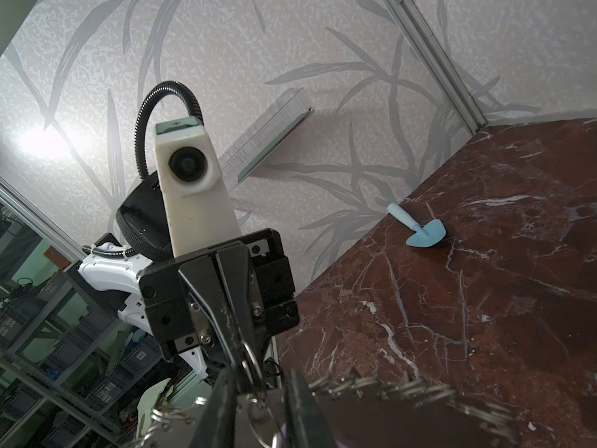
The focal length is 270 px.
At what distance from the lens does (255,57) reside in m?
0.667

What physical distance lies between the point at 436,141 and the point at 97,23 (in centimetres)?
91.1

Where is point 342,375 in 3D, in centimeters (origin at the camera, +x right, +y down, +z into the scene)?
(7.0, 24.4, 47.4)

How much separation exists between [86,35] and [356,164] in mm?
749

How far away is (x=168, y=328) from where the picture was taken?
17.1cm

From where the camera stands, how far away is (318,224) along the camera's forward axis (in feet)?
2.640

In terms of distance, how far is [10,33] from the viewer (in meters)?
0.541

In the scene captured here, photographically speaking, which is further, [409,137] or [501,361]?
[409,137]

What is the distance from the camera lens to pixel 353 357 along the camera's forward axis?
486mm

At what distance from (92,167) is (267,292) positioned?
2.386 ft

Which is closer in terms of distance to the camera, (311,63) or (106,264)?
(106,264)

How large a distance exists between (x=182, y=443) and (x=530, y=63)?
30.73 inches

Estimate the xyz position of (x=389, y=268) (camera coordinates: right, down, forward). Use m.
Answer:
(0.182, 0.087, 0.591)

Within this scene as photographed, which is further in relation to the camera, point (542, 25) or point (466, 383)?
point (542, 25)

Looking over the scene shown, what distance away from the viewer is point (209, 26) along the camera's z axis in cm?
63.0

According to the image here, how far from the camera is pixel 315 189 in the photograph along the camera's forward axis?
2.550ft

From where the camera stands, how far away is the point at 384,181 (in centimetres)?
80.6
